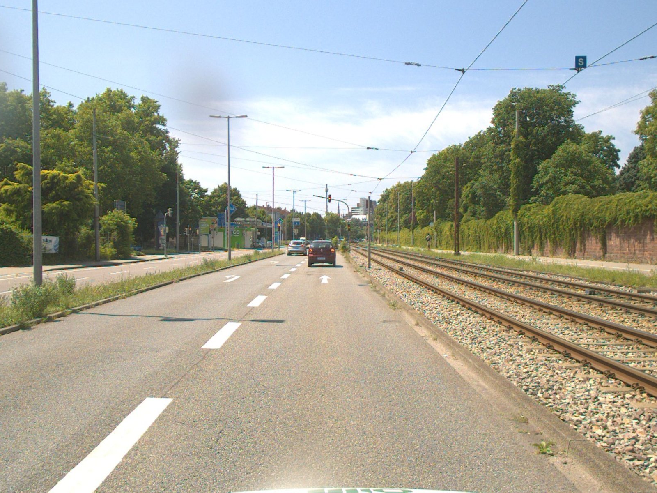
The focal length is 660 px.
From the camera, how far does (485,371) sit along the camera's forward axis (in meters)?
7.41

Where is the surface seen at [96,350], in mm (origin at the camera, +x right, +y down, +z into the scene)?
(-3070, 1313, 8767)

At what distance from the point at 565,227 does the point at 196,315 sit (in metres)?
32.6

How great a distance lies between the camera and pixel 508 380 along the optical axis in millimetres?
6644

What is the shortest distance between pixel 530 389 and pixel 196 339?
5.21m

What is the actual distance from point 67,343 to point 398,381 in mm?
5076

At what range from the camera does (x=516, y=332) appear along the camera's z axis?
1025cm

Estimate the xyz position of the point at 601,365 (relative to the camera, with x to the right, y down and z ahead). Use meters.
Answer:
(3.09, 1.28, 7.54)

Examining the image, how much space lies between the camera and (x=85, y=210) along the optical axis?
47764mm

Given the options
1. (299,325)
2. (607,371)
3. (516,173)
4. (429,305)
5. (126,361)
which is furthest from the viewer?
(516,173)

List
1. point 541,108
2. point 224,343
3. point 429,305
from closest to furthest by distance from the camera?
point 224,343, point 429,305, point 541,108

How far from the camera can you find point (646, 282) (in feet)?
64.3

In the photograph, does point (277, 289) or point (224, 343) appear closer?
point (224, 343)

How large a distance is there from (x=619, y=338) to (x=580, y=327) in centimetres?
124

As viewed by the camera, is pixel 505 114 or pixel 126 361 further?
pixel 505 114

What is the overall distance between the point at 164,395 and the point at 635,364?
5.35m

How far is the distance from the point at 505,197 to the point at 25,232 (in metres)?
39.1

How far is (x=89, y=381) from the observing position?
23.1 ft

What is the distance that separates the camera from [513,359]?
8.20 m

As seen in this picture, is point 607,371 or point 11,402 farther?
point 607,371

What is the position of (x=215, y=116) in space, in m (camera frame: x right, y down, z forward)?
(-6.93, -7.63, 40.57)

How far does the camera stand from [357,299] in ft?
55.0

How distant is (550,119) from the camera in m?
59.8
